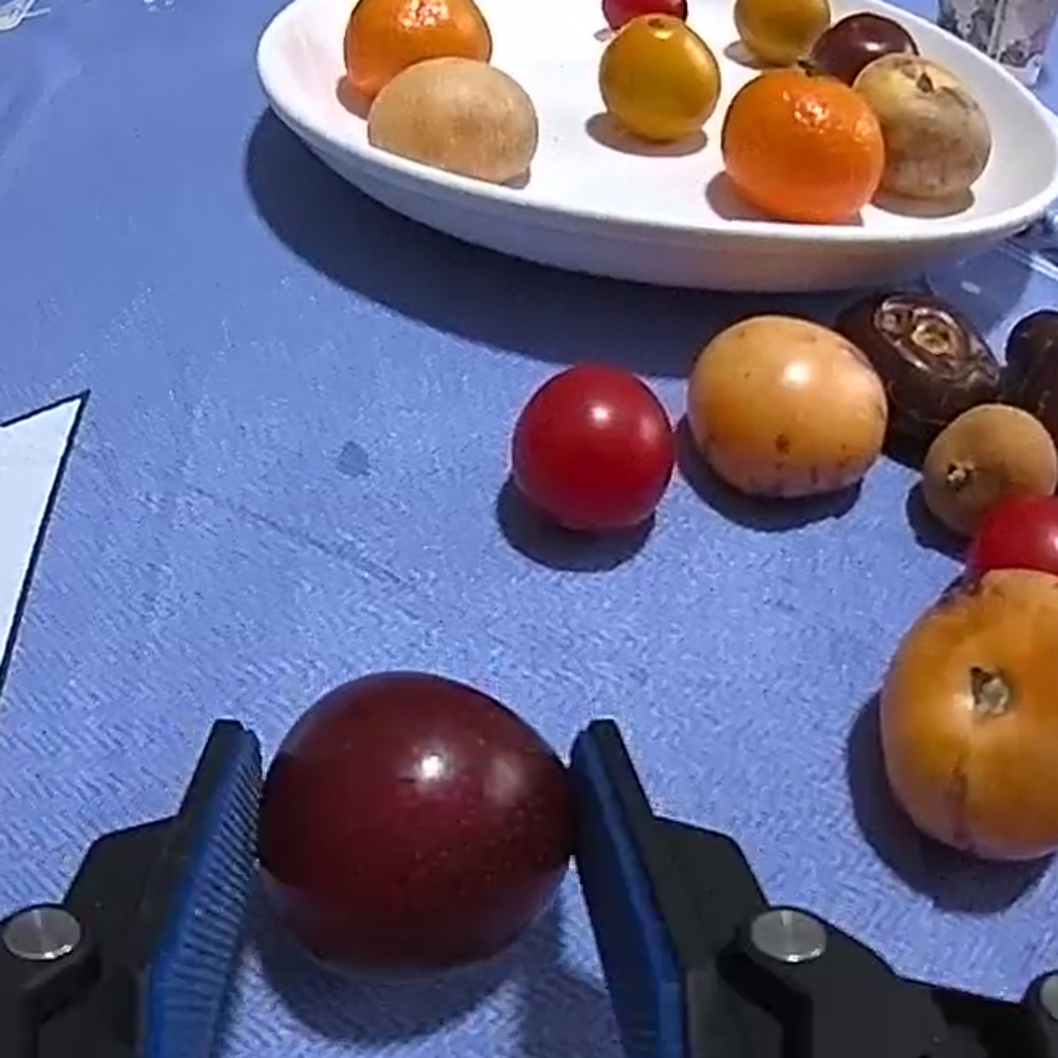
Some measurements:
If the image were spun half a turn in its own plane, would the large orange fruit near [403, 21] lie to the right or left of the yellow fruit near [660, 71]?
right
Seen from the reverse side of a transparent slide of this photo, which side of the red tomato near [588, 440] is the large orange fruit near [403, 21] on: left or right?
right
